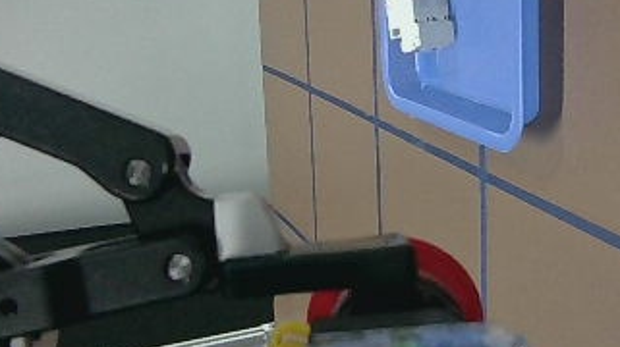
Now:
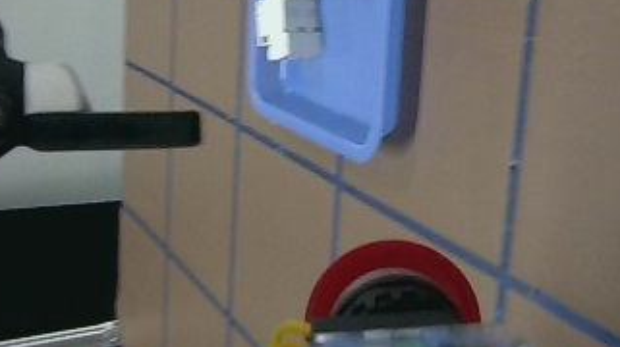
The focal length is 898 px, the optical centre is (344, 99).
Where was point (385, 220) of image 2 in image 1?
[535, 212]
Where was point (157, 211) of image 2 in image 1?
[304, 213]
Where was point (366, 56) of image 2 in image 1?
[501, 41]
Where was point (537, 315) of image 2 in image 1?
out of view
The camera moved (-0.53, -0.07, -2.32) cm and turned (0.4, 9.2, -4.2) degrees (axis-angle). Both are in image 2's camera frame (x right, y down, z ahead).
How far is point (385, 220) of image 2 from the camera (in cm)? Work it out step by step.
In image 1: (535, 212)
Lens distortion: small
Without the rotation = (535, 212) rotated by (-0.4, -9.2, 4.2) degrees = (379, 224)
Disparity in x = 379 − 385 = -6 px, too small to triangulate
Depth by eye ≈ 74.7 cm
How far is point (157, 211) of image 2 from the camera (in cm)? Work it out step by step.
In image 1: (304, 213)
Lens distortion: small
Without the rotation = (304, 213) rotated by (-0.4, -9.2, 4.2) degrees = (148, 213)
Disparity in x = 148 − 157 = -9 px, too small to triangulate
Depth by eye ≈ 125.8 cm
